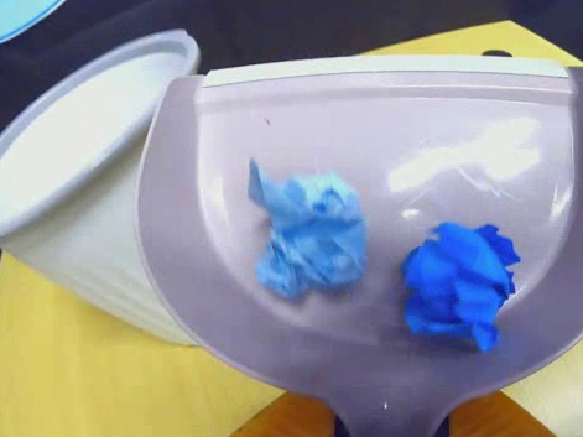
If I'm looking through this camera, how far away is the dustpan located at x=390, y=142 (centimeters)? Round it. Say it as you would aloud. Fourteen centimetres
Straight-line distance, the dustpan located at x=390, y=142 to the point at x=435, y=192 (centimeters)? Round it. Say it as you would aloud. Three centimetres
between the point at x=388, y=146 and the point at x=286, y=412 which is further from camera The point at x=388, y=146
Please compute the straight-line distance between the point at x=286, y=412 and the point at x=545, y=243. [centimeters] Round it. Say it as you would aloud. Eleven centimetres
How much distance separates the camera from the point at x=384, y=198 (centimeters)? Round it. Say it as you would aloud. Fourteen centimetres
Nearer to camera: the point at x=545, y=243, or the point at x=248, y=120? The point at x=545, y=243
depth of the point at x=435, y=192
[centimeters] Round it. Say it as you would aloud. Fourteen centimetres
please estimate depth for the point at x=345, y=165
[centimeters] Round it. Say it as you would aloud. Fourteen centimetres
